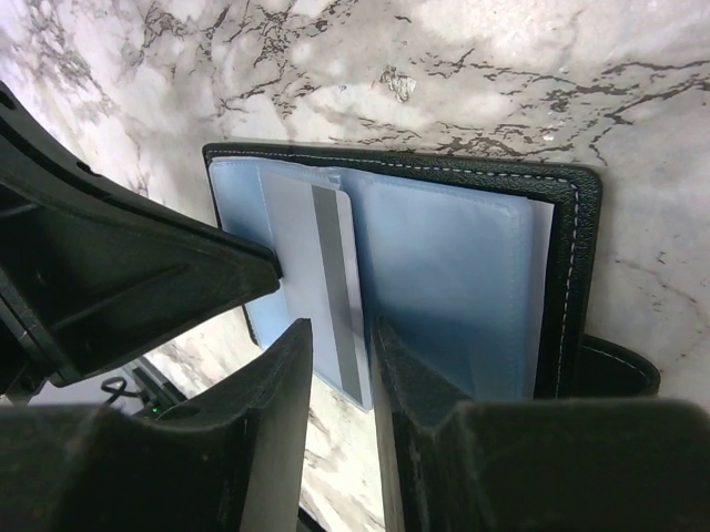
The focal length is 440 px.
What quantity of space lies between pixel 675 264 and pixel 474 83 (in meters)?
0.057

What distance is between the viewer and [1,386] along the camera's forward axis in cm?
13.5

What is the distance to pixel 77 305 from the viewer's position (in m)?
0.152

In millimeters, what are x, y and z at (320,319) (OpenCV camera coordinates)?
(-15, 20, 171)

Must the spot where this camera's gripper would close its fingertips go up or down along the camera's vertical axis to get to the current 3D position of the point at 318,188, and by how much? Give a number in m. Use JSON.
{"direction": "up", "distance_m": 0.045}

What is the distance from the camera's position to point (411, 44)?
0.107 metres

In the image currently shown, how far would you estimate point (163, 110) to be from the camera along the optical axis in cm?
21.9

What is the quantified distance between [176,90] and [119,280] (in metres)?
0.098

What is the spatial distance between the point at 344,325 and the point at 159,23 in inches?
6.12

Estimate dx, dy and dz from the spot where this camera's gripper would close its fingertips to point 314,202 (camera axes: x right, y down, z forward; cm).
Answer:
(-0.8, -4.1, -0.6)

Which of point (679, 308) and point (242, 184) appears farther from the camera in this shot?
point (242, 184)

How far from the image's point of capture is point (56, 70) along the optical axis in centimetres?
32.2

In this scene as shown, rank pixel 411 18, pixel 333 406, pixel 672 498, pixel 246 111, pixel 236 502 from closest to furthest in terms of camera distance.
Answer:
1. pixel 672 498
2. pixel 236 502
3. pixel 411 18
4. pixel 246 111
5. pixel 333 406

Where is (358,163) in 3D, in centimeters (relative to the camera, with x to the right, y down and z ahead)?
(0.0, -3.2, 13.2)

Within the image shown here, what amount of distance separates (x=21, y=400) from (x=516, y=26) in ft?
0.578

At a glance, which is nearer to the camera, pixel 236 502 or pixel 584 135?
pixel 236 502

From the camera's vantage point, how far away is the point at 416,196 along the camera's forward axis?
11.4 centimetres

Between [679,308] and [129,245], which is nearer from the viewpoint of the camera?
[679,308]

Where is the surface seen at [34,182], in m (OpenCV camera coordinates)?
(-0.099, -0.027, 0.132)

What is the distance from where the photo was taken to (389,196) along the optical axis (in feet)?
0.400

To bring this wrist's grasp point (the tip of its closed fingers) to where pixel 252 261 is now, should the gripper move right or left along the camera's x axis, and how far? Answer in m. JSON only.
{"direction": "left", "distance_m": 0.035}

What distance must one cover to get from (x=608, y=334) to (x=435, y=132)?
64 millimetres

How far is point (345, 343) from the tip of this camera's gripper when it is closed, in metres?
0.016

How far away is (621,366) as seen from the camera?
0.321 feet

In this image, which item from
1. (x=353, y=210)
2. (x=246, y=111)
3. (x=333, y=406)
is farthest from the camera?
(x=333, y=406)

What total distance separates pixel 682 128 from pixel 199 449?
9.1 centimetres

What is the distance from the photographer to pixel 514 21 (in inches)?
3.49
